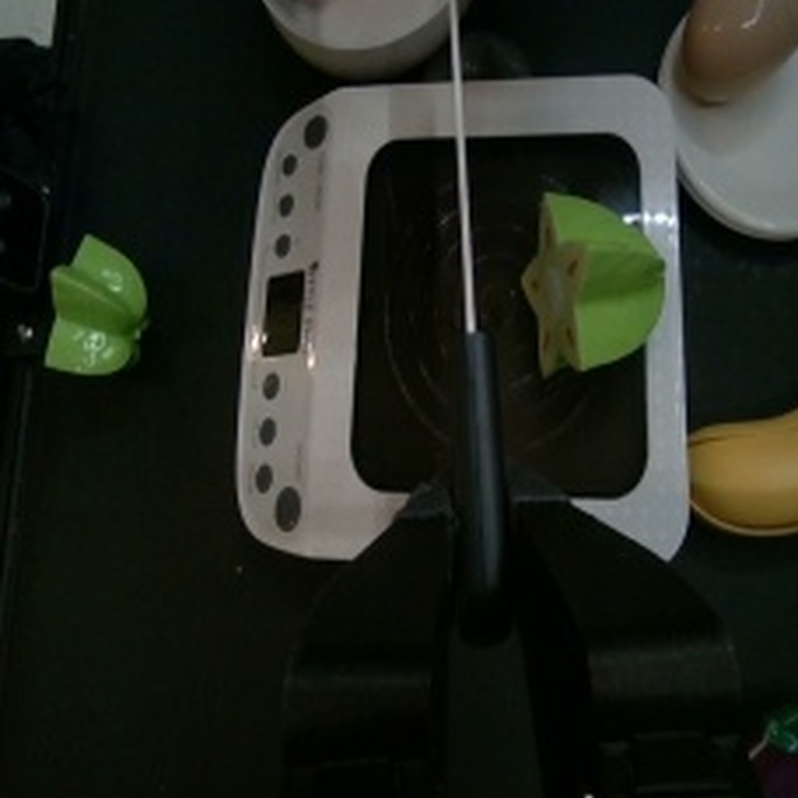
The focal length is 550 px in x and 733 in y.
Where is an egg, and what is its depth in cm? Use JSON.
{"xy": [754, 22], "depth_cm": 21.9}
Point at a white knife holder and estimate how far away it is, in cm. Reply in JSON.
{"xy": [302, 313], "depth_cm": 22.8}
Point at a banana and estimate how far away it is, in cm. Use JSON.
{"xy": [782, 453], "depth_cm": 20.1}
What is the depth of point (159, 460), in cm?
25.1
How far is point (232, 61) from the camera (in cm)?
28.7
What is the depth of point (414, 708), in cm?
7.1
